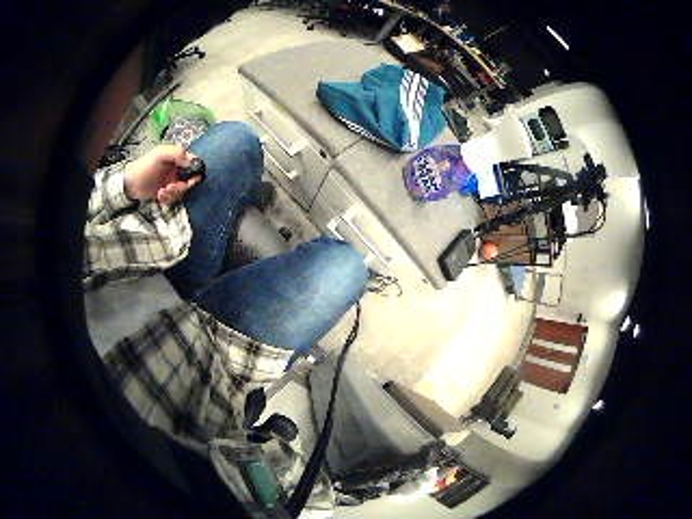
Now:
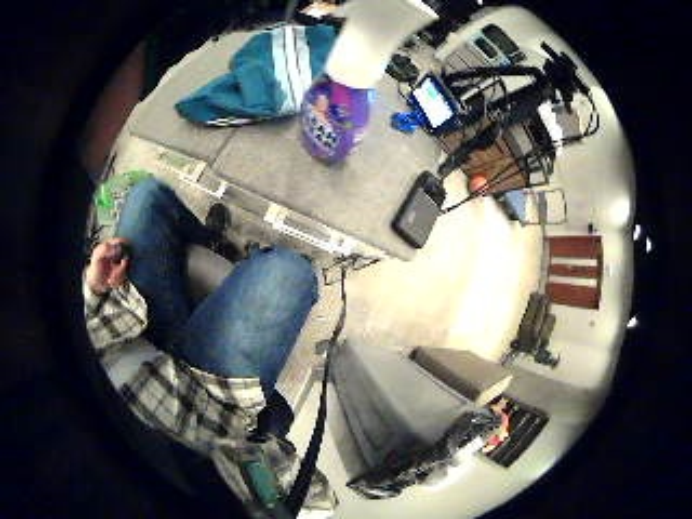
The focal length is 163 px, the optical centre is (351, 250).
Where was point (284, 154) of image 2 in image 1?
[390, 178]
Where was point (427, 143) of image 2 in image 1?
[472, 208]
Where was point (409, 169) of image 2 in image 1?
[458, 223]
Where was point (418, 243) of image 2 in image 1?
[452, 278]
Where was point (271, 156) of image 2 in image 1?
[381, 175]
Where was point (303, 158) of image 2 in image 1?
[401, 187]
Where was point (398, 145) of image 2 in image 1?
[456, 203]
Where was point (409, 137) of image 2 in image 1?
[464, 199]
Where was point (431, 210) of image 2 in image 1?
[465, 258]
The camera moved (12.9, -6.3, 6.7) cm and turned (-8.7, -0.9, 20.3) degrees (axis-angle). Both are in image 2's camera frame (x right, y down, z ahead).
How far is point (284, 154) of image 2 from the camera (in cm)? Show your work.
Same point in image 1: (390, 178)
Lens distortion: too large to triangulate
Depth by eye ≈ 22.9 cm
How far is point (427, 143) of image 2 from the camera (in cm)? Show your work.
Same point in image 1: (472, 208)
Lens distortion: too large to triangulate
Depth by eye ≈ 31.5 cm
